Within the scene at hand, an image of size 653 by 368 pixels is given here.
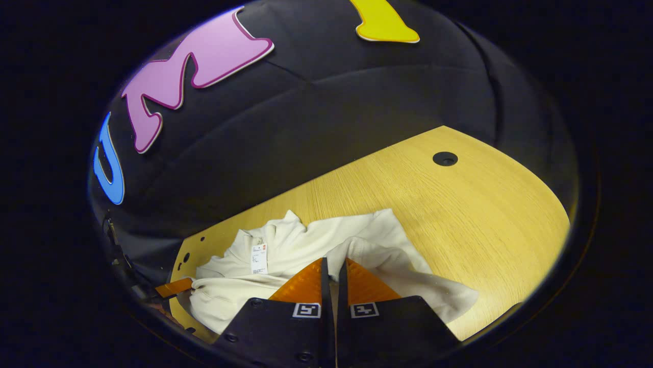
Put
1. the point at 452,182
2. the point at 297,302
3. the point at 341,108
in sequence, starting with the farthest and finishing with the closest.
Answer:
1. the point at 341,108
2. the point at 452,182
3. the point at 297,302

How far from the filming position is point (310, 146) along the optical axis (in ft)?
1.12

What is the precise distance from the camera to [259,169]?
0.34 meters

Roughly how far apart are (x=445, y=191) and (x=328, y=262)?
23.1 centimetres

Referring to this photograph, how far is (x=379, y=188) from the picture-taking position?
0.994 feet

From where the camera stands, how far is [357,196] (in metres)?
0.31

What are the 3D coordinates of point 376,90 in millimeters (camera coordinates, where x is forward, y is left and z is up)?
(268, -102, 229)

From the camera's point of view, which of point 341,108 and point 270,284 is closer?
point 270,284

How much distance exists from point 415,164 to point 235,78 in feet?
1.30

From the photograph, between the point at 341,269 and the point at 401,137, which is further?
the point at 401,137

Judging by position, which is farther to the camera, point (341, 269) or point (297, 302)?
point (341, 269)

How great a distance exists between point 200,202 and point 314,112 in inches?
15.77

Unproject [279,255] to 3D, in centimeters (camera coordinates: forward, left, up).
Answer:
(25.5, 8.4, -13.3)

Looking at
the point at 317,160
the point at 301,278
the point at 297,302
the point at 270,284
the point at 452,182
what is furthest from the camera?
the point at 317,160

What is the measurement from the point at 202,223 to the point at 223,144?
1.189 feet

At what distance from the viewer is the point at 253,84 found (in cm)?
20.0

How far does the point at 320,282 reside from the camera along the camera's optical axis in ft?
0.30

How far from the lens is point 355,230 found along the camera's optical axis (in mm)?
240

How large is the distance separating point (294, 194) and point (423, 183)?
29.6 cm

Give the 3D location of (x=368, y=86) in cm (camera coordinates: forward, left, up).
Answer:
(25.9, -8.3, 23.0)

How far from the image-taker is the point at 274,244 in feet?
0.92

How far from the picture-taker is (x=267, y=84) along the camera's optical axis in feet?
0.68

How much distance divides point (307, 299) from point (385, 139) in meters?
0.41
